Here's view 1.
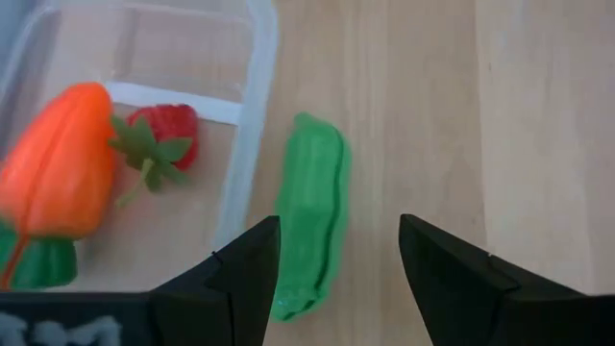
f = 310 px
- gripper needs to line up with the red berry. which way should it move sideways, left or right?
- left
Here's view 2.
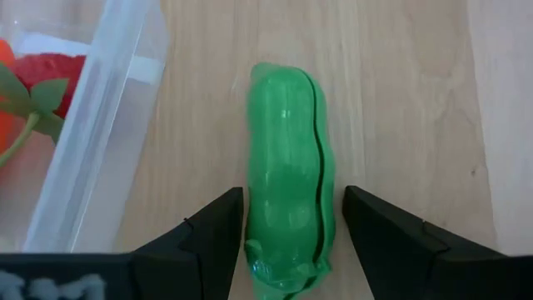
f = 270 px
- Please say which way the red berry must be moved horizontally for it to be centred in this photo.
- right
